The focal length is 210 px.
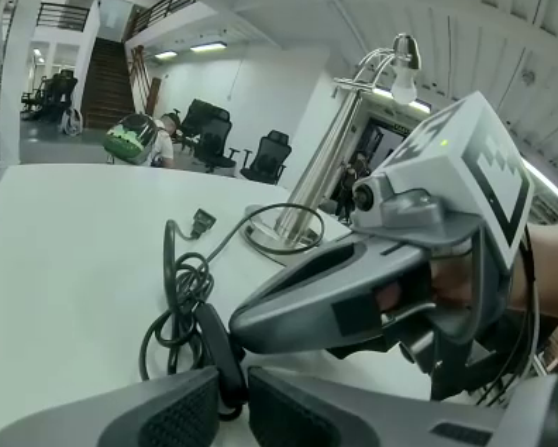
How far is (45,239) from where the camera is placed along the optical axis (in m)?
0.121

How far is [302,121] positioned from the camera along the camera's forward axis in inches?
136.12

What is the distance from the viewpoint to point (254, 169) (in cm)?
338.1

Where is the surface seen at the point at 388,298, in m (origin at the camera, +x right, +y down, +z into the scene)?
(0.054, 0.034, 0.097)

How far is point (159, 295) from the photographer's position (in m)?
0.138

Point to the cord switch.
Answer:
(217, 337)

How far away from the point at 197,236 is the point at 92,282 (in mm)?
134

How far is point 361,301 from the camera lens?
0.093 meters

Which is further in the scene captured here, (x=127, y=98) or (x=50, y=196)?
(x=127, y=98)

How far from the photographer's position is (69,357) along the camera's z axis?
0.206 ft

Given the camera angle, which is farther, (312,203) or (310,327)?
(312,203)

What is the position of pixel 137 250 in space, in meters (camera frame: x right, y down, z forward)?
(-0.133, 0.021, 0.171)

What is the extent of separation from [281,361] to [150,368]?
93mm

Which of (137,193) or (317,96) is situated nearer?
(137,193)

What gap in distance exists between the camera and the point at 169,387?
58mm

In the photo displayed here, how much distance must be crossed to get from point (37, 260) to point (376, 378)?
315 millimetres

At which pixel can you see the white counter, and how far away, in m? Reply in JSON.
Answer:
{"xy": [47, 289], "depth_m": 0.086}

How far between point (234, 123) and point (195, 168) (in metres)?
1.294

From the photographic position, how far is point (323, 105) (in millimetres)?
3619
